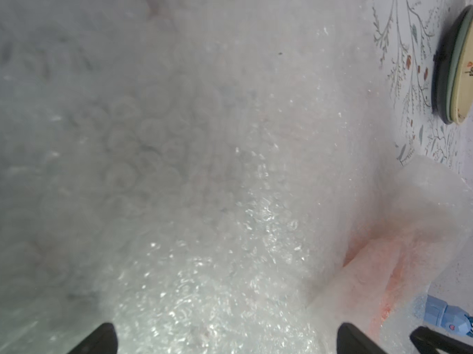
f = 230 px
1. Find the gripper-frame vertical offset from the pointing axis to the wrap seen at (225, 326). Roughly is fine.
down by 5 cm
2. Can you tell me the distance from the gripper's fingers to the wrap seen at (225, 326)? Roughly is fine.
6 cm
